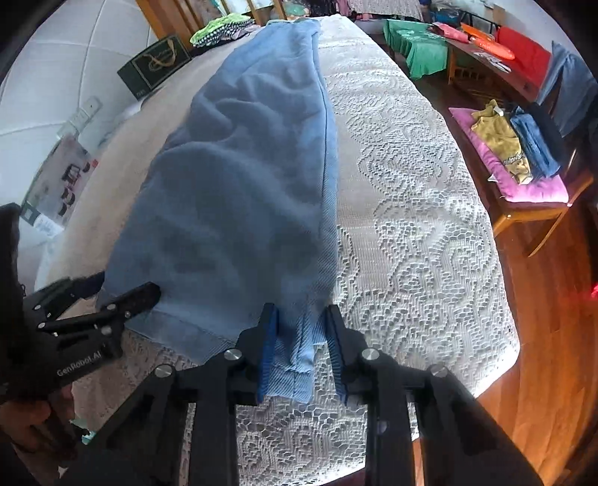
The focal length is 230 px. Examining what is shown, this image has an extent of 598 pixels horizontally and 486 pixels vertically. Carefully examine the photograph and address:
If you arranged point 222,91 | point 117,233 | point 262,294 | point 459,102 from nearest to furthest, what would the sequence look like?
1. point 262,294
2. point 117,233
3. point 222,91
4. point 459,102

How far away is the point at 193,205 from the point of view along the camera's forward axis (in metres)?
0.188

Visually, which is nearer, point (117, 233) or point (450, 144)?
point (450, 144)

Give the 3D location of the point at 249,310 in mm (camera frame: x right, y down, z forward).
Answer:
(-32, 38, 140)

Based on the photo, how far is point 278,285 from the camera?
0.138m

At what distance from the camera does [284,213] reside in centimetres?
15.8

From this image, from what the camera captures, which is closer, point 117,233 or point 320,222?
point 320,222

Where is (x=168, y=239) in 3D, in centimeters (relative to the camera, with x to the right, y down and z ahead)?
(-11.6, -1.1, 17.8)

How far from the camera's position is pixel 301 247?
0.469ft

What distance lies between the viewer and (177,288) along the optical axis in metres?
0.158

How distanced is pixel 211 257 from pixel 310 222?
0.257 feet

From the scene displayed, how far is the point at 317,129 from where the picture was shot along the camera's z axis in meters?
0.190

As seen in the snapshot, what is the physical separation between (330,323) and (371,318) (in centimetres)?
3.8

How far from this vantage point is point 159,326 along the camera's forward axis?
0.147 meters

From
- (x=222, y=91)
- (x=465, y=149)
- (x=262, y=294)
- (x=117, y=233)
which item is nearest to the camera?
(x=262, y=294)

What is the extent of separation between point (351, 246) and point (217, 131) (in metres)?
0.205

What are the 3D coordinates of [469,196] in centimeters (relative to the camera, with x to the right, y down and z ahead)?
(13.7, -4.4, 14.3)

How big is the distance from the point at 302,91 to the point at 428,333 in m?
0.279

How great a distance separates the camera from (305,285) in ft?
0.432

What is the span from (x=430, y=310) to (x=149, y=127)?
0.571 meters

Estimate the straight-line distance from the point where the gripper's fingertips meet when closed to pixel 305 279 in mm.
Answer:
20

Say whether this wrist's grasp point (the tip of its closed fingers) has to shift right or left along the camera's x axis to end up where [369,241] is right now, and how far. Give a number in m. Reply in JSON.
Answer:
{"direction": "right", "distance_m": 0.045}

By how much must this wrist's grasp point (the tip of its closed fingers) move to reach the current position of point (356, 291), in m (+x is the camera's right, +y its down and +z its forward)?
(0.034, -0.012, 0.007)

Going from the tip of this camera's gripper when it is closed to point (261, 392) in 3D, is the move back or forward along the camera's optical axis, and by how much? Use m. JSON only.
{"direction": "back", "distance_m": 0.059}

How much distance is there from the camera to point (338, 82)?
242 mm

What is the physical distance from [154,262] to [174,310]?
0.174 feet

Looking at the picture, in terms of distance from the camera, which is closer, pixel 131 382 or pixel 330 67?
pixel 131 382
